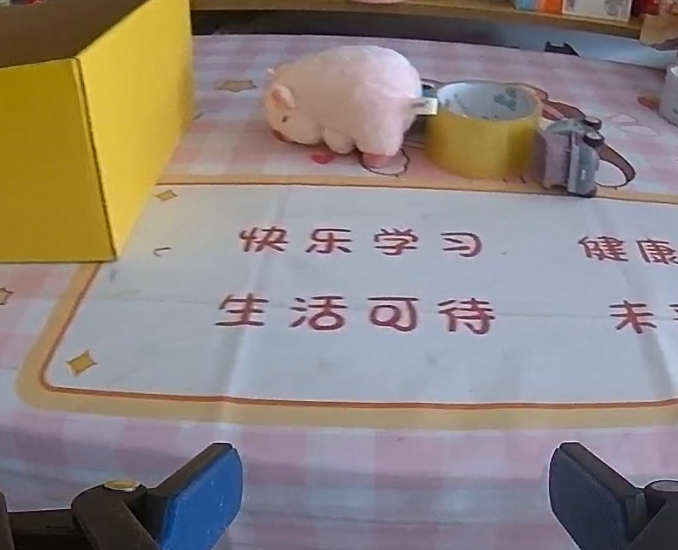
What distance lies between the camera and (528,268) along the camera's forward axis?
0.343m

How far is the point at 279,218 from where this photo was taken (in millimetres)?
385

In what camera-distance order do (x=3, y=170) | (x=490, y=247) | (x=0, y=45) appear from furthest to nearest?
(x=0, y=45)
(x=490, y=247)
(x=3, y=170)

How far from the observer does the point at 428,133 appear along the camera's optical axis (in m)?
0.439

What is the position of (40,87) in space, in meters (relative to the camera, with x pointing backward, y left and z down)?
(-0.284, 0.146, -0.091)

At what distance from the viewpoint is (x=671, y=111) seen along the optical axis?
1.745 feet

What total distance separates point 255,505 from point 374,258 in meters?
0.152

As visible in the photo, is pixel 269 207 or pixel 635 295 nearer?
pixel 635 295

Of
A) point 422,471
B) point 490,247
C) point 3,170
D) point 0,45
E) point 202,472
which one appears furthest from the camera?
point 0,45

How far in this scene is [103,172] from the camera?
31.9 cm

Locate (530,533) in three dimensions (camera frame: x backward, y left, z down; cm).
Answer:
(-25.3, -8.0, 11.0)

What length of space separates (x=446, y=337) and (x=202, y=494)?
0.208m

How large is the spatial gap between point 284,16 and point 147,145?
42.9 cm

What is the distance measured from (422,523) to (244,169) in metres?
0.270

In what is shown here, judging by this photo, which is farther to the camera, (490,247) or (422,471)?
(490,247)

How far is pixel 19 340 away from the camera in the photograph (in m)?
0.296

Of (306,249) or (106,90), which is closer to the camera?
(106,90)

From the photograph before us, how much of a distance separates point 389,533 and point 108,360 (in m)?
0.147

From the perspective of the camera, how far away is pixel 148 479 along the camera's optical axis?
25.3 cm

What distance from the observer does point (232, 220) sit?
0.382 m

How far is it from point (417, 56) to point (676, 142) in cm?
28.3

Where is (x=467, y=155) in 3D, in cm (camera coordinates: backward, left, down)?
(-42.3, -8.4, -8.0)

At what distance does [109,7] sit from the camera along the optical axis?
1.495 ft
